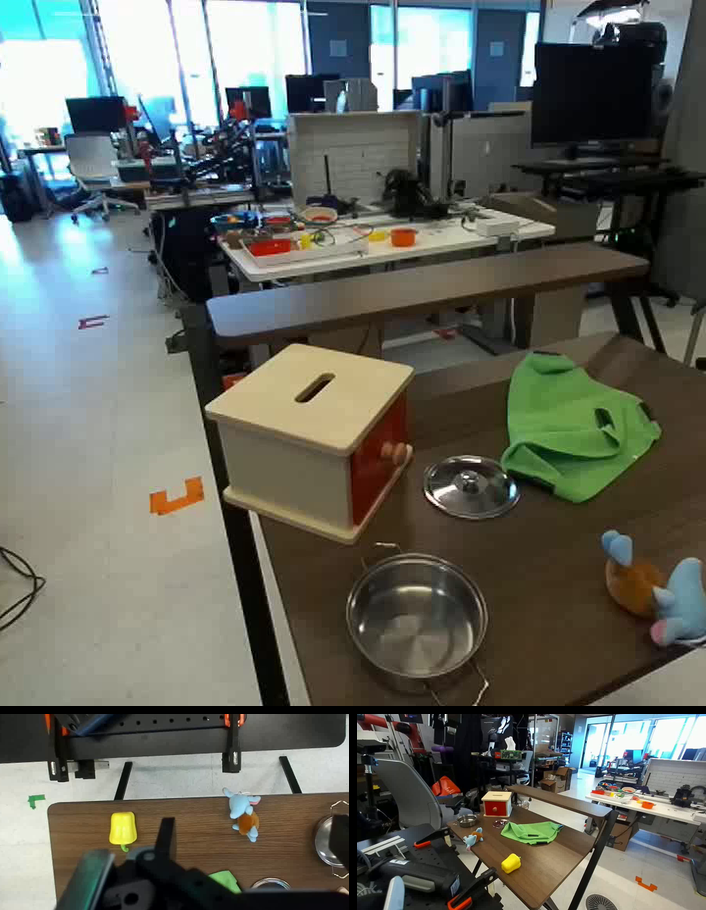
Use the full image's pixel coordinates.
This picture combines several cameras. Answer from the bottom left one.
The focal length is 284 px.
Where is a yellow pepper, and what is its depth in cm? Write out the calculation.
Pixel: (123, 828)
Edge pixels: (109, 832), (137, 832)
Span in pixels = 137 - 109 = 28 px
Real span: about 4.9 cm
Distance from the camera = focal length * real span / span in pixels = 284 * 4.9 / 28 = 49.7 cm
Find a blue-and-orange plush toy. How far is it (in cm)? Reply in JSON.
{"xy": [243, 810], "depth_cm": 52.1}
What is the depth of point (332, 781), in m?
1.32
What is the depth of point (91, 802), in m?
0.55
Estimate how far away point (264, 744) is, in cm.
48.3
